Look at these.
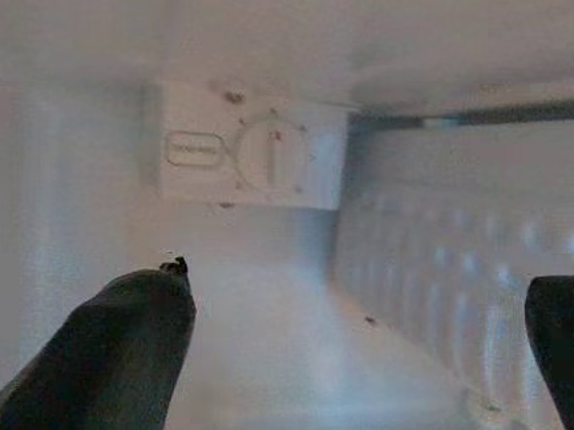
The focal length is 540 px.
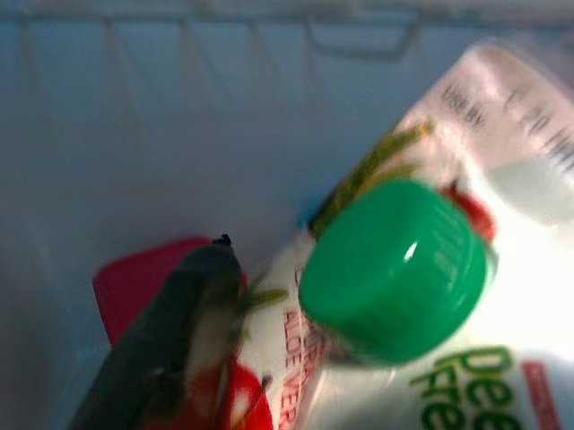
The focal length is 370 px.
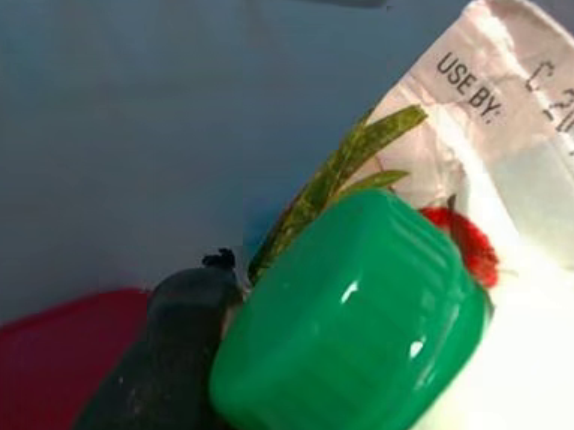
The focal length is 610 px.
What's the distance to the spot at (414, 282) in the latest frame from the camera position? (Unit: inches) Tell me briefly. Looks like 2.5 inches.
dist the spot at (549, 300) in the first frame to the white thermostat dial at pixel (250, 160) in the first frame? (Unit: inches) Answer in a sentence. It's about 6.9 inches.
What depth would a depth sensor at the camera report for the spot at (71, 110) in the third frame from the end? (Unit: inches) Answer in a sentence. I'd say 11.0 inches.
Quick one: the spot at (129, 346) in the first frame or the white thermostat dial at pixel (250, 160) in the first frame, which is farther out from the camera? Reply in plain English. The white thermostat dial at pixel (250, 160) in the first frame, I'd say.
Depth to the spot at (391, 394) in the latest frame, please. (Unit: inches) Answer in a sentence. The depth is 2.5 inches.
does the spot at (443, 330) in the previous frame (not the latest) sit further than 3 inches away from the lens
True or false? False.
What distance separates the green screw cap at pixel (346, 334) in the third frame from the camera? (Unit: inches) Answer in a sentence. The green screw cap at pixel (346, 334) in the third frame sits about 2.5 inches away.
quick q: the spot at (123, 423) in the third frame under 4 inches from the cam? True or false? True.
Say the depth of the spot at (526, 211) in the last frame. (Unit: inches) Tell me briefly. 2.5 inches or so.
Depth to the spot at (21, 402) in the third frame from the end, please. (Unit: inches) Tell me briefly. 2.5 inches or so.
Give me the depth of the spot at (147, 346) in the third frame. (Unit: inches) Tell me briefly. Somewhere near 2.7 inches.
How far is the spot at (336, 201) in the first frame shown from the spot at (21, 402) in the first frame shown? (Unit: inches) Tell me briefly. Roughly 8.5 inches in a straight line.
